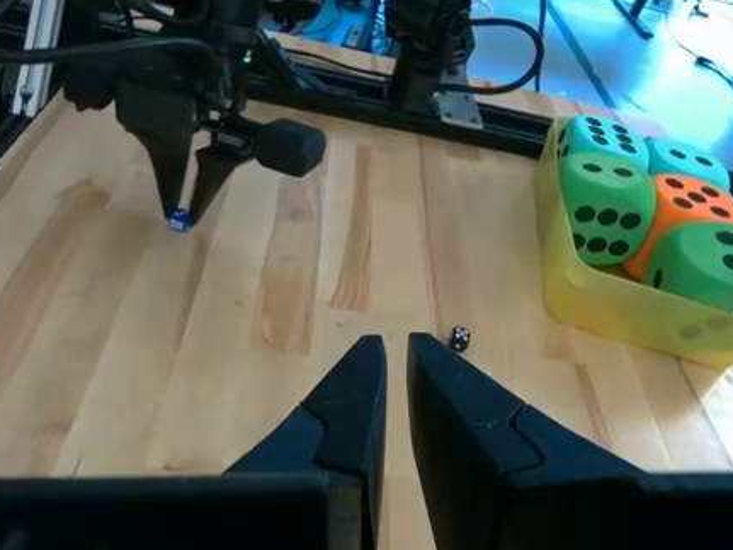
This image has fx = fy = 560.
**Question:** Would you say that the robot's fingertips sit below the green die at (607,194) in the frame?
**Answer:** yes

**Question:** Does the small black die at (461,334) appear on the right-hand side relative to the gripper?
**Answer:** yes

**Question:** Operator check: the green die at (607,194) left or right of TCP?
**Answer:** right

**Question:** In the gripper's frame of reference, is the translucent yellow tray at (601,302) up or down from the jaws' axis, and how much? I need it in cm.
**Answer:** down 12.6cm

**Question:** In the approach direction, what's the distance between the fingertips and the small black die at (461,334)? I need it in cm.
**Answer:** about 28.4cm

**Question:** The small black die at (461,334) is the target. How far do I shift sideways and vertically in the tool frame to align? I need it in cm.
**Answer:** right 7.1cm and down 13.8cm

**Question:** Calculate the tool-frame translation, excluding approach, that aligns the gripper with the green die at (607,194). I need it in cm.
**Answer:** right 20.4cm and down 4.8cm

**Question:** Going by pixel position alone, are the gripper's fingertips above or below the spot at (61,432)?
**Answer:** above

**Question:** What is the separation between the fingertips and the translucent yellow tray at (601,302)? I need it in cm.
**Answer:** about 39.2cm

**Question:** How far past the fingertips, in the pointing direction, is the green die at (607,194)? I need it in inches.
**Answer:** about 14.4in

